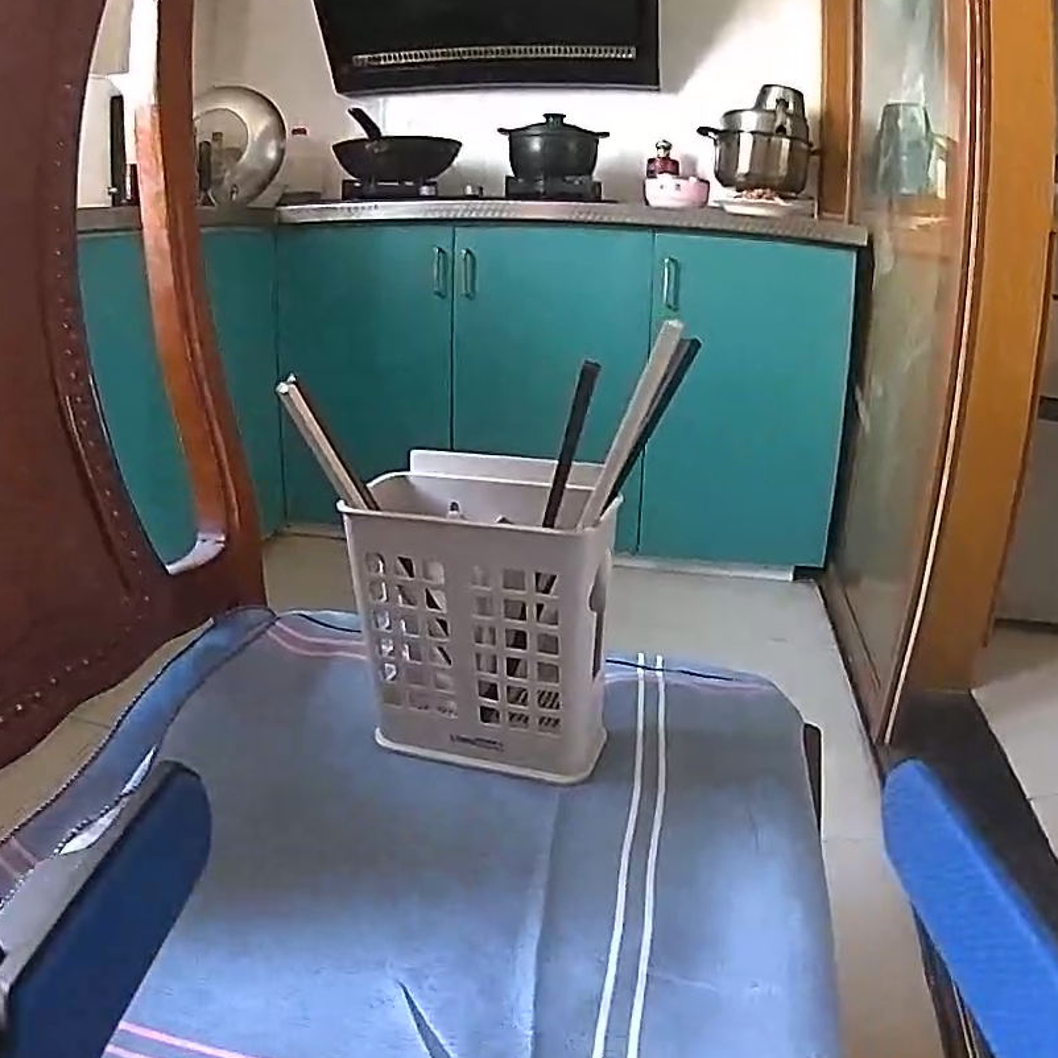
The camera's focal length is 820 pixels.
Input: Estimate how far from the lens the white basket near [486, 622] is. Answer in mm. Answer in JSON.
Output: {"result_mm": 417}
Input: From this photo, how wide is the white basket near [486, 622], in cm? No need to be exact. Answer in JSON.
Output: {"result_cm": 13}
